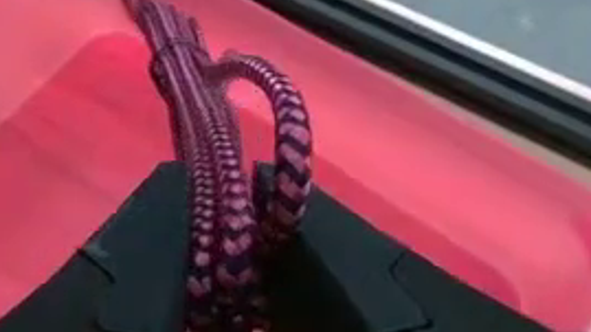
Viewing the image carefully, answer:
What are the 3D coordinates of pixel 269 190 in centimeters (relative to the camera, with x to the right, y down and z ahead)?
(-0.4, 0.3, 9.6)

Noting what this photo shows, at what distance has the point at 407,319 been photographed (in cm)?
6.7

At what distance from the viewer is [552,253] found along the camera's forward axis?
0.296m

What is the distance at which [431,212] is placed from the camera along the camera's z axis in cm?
32.4

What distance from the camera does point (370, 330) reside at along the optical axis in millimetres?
68

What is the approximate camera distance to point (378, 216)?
0.325 metres

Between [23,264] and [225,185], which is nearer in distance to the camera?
[225,185]

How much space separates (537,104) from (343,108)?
89 mm

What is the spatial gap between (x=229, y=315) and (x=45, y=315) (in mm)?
34

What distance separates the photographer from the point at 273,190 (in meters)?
0.093

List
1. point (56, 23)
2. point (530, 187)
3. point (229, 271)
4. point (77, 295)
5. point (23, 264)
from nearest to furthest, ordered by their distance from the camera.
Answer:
point (77, 295)
point (229, 271)
point (530, 187)
point (23, 264)
point (56, 23)

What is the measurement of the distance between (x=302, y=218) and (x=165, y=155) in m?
0.251

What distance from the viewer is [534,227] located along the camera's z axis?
295mm

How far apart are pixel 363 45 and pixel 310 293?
0.953 feet

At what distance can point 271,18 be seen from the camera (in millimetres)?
292

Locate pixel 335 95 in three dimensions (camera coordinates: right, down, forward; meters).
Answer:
(0.016, -0.030, 0.312)

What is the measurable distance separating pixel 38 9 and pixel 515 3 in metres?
1.341

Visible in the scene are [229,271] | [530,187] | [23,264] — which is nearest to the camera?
[229,271]

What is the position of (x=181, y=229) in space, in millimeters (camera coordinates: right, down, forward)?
(-13, 7, 82)

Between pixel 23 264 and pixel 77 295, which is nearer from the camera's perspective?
pixel 77 295

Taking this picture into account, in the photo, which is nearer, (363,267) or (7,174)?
(363,267)

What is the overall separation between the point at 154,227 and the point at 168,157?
0.254m

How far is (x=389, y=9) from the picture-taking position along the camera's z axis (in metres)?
0.362
